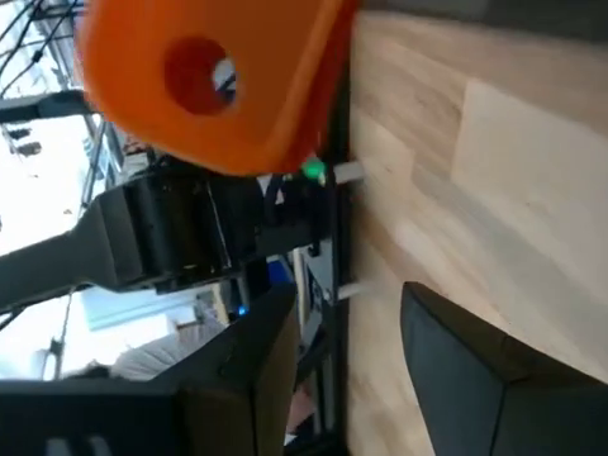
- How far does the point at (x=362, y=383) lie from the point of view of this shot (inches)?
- around 16.0 inches
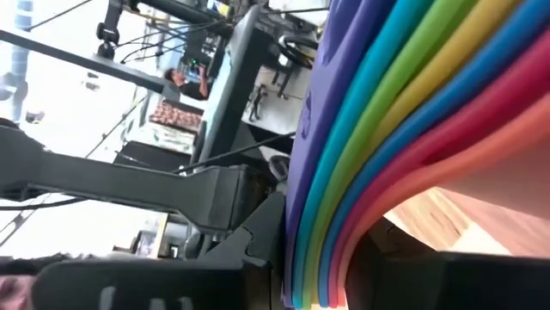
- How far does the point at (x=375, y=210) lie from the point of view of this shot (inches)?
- around 2.5 inches
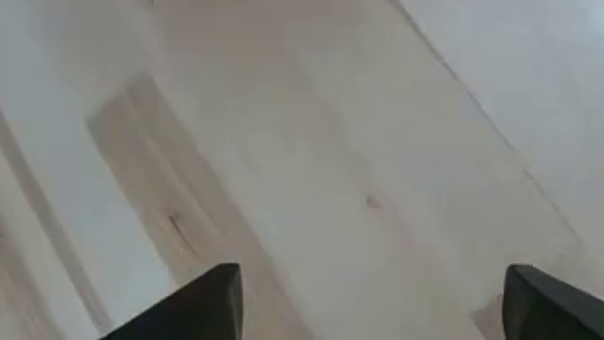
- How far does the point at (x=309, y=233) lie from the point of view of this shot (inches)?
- around 8.6 inches
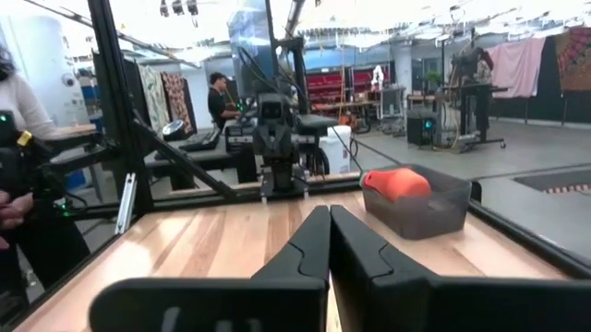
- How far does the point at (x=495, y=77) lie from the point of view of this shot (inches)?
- around 185.8 inches
